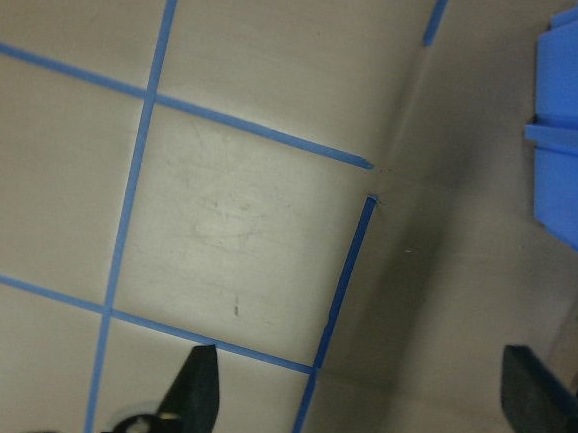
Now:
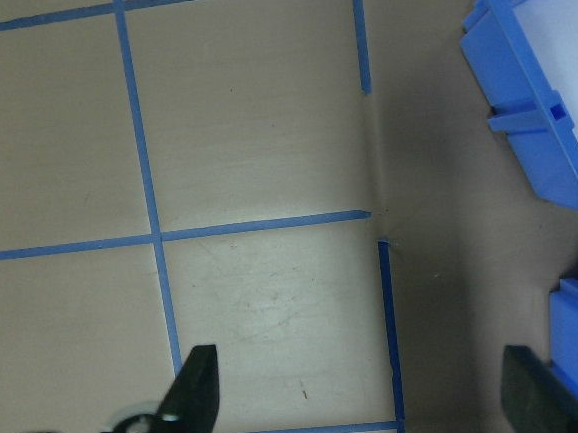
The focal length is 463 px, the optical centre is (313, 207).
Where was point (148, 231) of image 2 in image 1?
[144, 85]
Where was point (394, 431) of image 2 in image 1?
[306, 376]
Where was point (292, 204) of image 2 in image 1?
[302, 124]
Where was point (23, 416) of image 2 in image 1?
out of view
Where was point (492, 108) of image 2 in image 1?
[535, 115]
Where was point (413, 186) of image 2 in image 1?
[426, 157]
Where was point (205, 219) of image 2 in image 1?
[208, 100]
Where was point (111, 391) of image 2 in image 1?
[42, 231]
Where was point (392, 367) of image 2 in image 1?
[328, 317]
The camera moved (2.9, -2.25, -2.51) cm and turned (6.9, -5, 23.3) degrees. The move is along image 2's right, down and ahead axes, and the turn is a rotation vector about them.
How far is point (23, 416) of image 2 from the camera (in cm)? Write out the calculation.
In image 1: out of view, so can't triangulate
Estimated depth ≈ 54.1 cm
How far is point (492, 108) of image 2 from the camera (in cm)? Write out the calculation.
In image 1: (535, 115)
Lens distortion: small
Without the rotation = (535, 115) rotated by (-6.9, 5, -23.3) degrees = (534, 79)
Shift in x = 534 − 492 = 42 px
Pixels from centre = 534 − 313 = 221 px
Depth = (focal length × move right − pixels from centre × move ahead) / shift = (463 × 2.9 − 221 × (-2.51)) / 42 = (1342.7 − (-554.71)) / 42 = 1897.41 / 42 = 45.2 cm
